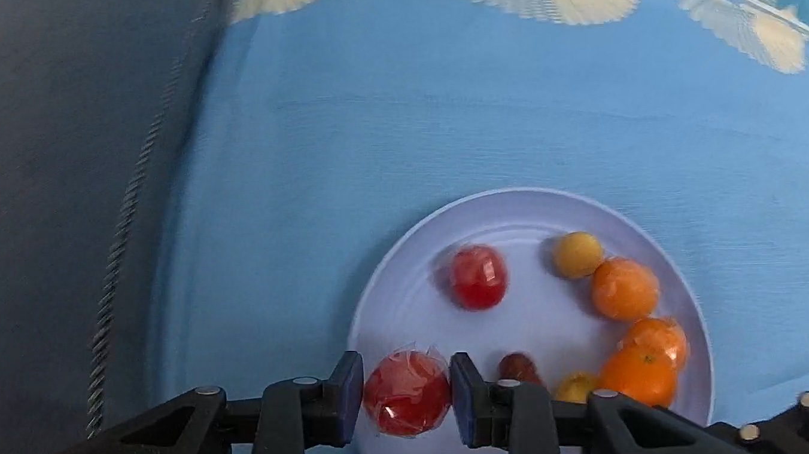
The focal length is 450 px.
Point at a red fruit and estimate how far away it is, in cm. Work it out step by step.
Position in the image: (480, 274)
Opposite edges: (478, 245), (478, 309)
Span in the image = 309 - 245 = 64 px
Real span ≈ 3.3 cm
Depth = focal length × real span / span in the image = 450 × 3.3 / 64 = 23.2 cm
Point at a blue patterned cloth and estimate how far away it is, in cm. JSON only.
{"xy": [429, 40], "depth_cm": 32.6}
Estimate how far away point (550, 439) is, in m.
0.076
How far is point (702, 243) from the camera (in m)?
0.261
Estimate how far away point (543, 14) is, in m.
0.348
